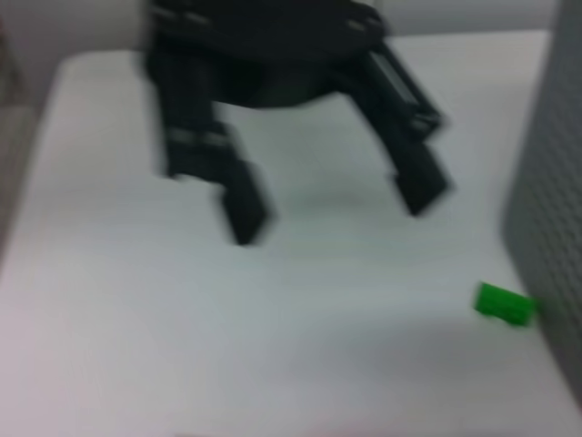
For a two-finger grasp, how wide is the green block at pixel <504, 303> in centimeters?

1.7 cm.

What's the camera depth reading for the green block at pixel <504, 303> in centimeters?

31.0 cm.

